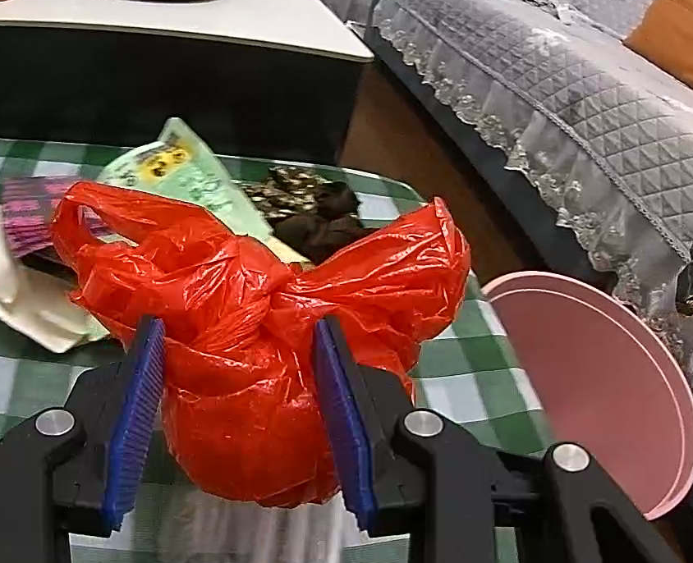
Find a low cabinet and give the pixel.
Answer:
(45, 36)

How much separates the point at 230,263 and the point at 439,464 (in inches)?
3.21

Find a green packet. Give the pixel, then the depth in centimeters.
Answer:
(193, 176), 26.3 centimeters

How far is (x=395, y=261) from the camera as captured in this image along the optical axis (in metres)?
0.142

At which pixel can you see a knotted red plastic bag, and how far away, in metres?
(267, 323), 0.128 metres

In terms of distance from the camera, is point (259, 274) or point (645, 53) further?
point (645, 53)

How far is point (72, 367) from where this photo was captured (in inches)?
8.37

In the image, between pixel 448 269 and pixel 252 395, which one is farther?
pixel 448 269

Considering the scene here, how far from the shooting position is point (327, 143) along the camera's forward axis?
404mm

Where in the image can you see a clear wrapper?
(267, 553)

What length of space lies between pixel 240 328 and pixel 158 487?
0.109m

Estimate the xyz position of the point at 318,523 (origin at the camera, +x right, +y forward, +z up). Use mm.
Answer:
(-7, 198, -103)

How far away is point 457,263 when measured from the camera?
0.146m

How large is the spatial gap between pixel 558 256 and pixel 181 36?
2.506 feet

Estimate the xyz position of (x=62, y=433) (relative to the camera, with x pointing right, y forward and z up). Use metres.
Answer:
(-0.044, 0.070, -0.027)

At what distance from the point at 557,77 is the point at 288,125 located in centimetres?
68.0

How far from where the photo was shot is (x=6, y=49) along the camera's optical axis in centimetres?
27.3

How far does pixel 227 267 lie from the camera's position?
5.24 inches

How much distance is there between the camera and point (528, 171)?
3.016 feet

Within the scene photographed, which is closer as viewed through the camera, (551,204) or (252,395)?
(252,395)

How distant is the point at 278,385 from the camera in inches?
4.66
